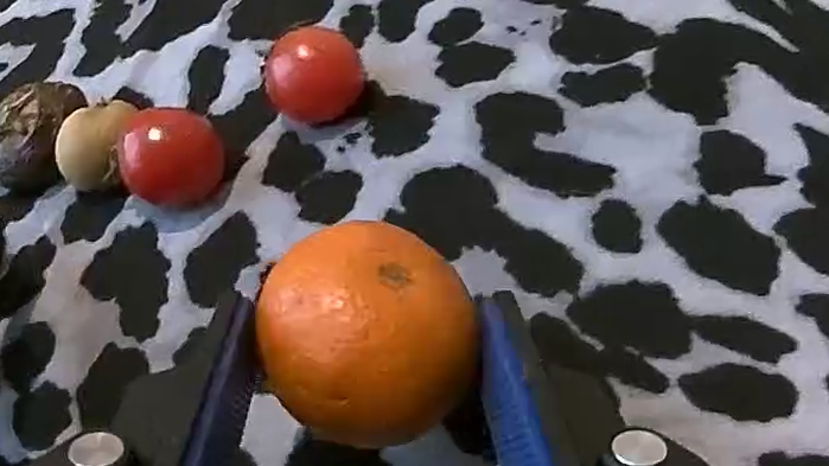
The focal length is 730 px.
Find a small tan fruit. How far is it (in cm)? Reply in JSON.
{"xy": [88, 138], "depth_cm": 19.9}
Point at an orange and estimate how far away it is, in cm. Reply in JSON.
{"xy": [365, 319], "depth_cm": 10.7}
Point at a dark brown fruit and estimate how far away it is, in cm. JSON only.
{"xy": [23, 127], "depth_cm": 21.1}
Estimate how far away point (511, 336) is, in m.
0.10
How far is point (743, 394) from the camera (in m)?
0.12
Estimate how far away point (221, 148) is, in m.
0.20
